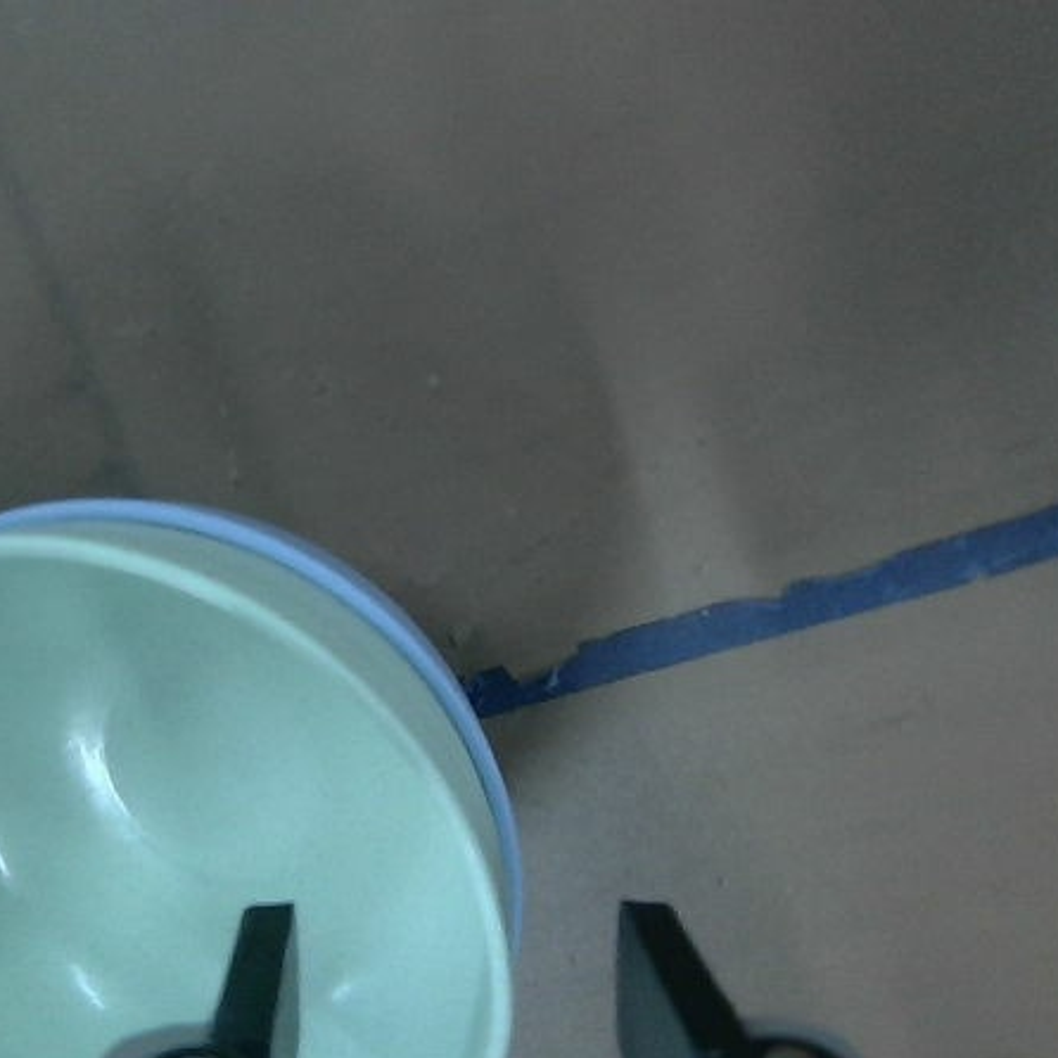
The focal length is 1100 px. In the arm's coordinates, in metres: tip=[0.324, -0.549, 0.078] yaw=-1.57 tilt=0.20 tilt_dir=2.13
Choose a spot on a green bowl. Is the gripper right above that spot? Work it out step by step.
Green bowl: at (51, 748)
Going straight down, the gripper lands at: (465, 933)
Gap right in the picture ~ -0.093 m
Gap up in the picture ~ 0.007 m
Picture right, in the arm's axes = (cos(yaw), sin(yaw)) = (cos(-1.57), sin(-1.57)) = (0.001, -1.000)
Picture up, in the arm's axes = (-sin(yaw), cos(yaw)) = (1.000, 0.001)
Move = gap right * picture right + gap up * picture up = -0.093 * (0.001, -1.000) + 0.007 * (1.000, 0.001) = (0.007, 0.093) m
Target = tip + move = (0.324, -0.549) + (0.007, 0.093) = (0.331, -0.456) m
Length of the move = sqrt(0.007**2 + 0.093**2) = 0.093 m
Lined up (within 0.02 m)? 0.093 >= 0.02, so no
